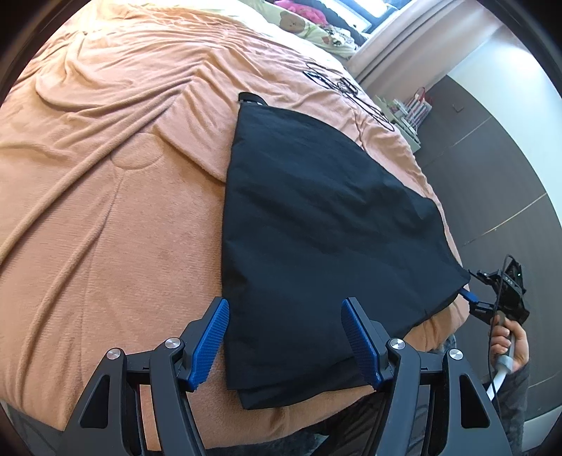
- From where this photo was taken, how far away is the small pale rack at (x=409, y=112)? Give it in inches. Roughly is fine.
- Somewhere near 50 inches.
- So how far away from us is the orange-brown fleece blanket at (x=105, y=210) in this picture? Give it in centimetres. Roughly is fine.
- Somewhere near 12 centimetres.
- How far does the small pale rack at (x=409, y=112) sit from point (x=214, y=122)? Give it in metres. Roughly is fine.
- Straight line: 1.77 metres.
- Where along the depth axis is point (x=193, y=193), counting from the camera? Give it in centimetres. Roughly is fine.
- The camera is 17 centimetres from point (x=193, y=193).
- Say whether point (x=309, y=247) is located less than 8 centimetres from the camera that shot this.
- No.
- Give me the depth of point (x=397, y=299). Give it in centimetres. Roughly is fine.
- 19 centimetres or so.
